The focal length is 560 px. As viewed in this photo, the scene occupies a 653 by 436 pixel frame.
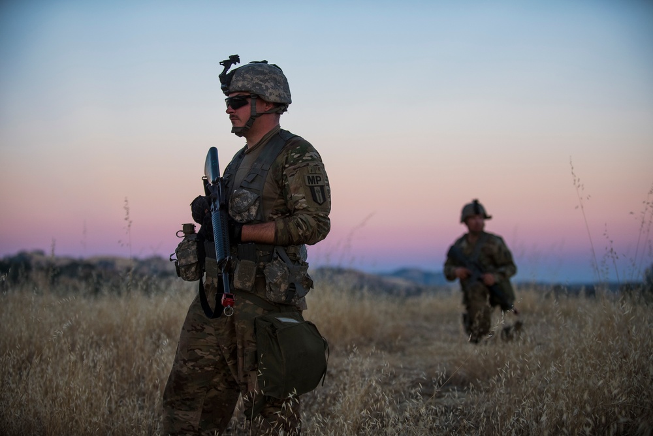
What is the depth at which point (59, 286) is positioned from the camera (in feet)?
28.5

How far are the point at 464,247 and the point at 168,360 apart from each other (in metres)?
4.79

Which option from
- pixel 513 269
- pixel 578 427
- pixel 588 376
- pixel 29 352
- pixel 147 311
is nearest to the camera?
pixel 578 427

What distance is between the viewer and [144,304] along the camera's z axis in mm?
6910

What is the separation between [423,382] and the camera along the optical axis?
5.54 metres

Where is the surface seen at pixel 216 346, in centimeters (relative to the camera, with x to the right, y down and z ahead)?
(-64, 75, 326)

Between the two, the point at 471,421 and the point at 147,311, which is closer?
the point at 471,421

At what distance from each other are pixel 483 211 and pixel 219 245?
5.84m

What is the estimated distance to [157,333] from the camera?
20.5 feet

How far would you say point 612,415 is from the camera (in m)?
3.45

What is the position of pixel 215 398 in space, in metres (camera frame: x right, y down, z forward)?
(-0.67, 1.09, 3.38)

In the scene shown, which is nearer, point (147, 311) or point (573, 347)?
point (573, 347)

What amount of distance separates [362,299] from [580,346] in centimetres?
546

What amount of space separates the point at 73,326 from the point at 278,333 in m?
3.85

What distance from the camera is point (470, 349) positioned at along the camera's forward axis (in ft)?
21.1

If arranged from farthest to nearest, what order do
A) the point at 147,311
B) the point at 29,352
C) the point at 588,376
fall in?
the point at 147,311 > the point at 29,352 > the point at 588,376

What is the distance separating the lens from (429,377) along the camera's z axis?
5672 mm

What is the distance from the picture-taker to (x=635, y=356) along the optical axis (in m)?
3.93

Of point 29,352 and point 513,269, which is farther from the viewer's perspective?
point 513,269

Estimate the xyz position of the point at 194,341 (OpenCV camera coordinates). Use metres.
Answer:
(-0.77, 0.71, 3.25)

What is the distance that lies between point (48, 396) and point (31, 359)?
1.47 meters

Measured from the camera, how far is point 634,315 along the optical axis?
4949mm

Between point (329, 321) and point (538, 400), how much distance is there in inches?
156
